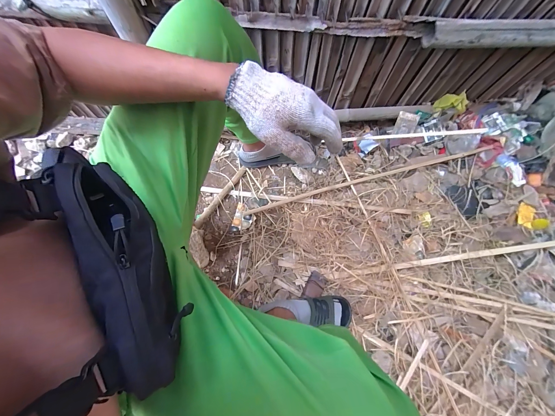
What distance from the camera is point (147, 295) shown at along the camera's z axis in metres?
0.233

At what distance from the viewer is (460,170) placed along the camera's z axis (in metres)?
0.846

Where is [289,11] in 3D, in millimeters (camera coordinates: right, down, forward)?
(30, -473, 566)

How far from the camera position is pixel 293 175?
2.890ft

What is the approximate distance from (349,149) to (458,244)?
0.483m

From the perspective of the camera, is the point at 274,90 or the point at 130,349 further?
the point at 274,90

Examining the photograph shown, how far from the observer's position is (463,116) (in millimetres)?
871

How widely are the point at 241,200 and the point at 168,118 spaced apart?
492mm

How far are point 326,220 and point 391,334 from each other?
0.396 metres

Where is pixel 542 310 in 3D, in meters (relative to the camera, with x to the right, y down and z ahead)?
(0.783, 0.305, 0.697)

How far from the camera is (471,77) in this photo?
0.801 meters

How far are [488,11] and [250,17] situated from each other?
0.599m

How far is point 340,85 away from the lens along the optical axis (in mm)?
762

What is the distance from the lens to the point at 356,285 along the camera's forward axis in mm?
739

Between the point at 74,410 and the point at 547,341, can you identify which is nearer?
the point at 74,410

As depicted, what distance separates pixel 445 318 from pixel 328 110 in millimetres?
732

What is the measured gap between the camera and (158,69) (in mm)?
292

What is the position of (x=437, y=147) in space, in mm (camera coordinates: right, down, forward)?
(588, -223, 866)

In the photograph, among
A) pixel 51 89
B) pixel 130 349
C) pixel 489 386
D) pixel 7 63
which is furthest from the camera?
pixel 489 386

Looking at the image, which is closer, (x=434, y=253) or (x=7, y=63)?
(x=7, y=63)

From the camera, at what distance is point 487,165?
0.844m

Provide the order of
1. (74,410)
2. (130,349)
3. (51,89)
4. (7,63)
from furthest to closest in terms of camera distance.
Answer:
(51,89) > (7,63) > (130,349) > (74,410)

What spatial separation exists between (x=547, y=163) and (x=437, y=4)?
678mm
